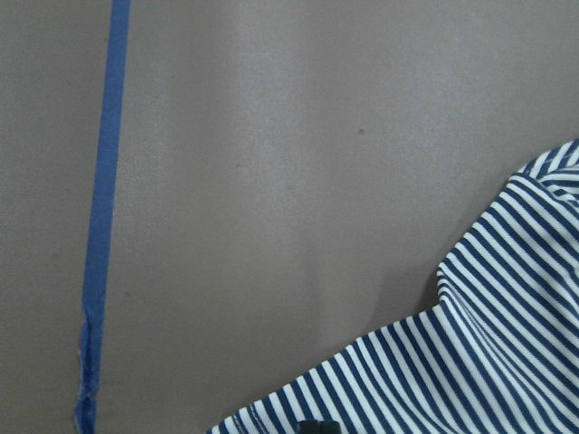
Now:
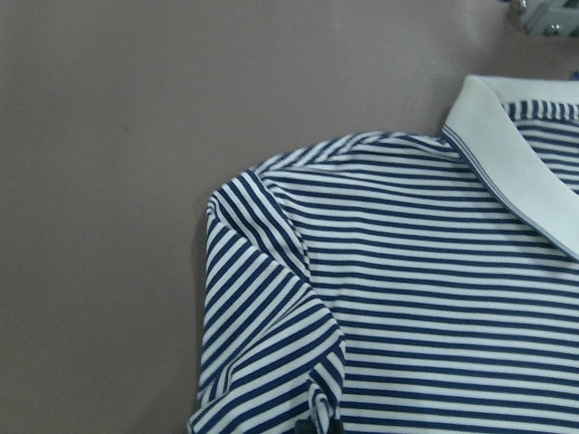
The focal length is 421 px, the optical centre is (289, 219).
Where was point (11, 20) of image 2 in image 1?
[194, 13]
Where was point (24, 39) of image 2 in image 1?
[215, 35]
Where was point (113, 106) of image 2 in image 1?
[333, 109]
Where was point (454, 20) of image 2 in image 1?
out of view
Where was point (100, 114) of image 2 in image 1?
[322, 119]
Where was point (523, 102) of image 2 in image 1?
out of view
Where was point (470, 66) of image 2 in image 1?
out of view
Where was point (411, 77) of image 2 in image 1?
out of view
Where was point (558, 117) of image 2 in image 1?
out of view
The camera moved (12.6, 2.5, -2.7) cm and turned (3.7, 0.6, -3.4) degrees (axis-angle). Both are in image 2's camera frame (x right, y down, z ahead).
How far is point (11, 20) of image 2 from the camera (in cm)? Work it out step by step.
In image 1: (194, 13)
Lens distortion: small
Corrected for the turn = (194, 13) rotated by (-3.7, -0.6, 3.4) degrees = (203, 40)
Shift in x = 203 - 11 = 192 px
Pixels from centre = 203 - 289 = -86 px
Depth = (focal length · move right - pixels from centre · move ahead) / shift = (421 · 12.6 - (-86) · (-2.7)) / 192 = (5304.6 - 232.2) / 192 = 5072.4 / 192 = 26.4 cm
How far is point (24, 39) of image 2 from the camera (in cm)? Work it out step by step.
In image 1: (215, 35)
Lens distortion: small
Corrected for the turn = (215, 35) rotated by (-3.7, -0.6, 3.4) degrees = (222, 62)
Shift in x = 222 - 24 = 198 px
Pixels from centre = 222 - 289 = -67 px
Depth = (focal length · move right - pixels from centre · move ahead) / shift = (421 · 12.6 - (-67) · (-2.7)) / 198 = (5304.6 - 180.9) / 198 = 5123.7 / 198 = 25.9 cm
